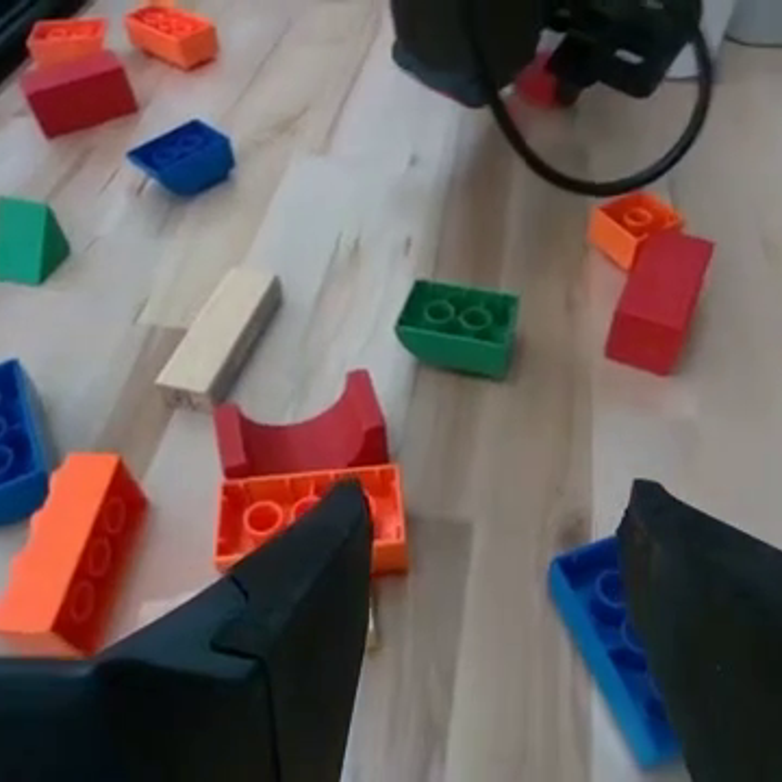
The left/right displacement of the red arched block @ (337, 442) relative to the tool tip is 0.04 meters to the left.
Seen from the wrist camera, the small orange block @ (635, 216) sits off the gripper axis vertically, at 0.02 meters up.
With respect to the gripper tips, the lateral displacement of the small orange block @ (635, 216) is 0.09 meters to the right.
Looking through the camera, the red arched block @ (337, 442) is about 0.27 meters away.
